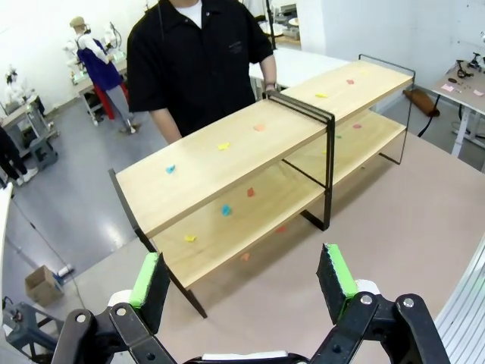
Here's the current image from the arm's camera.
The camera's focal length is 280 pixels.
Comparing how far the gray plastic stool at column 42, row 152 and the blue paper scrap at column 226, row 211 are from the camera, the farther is the gray plastic stool.
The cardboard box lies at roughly one thousand three hundred eighty-four millimetres from the camera.
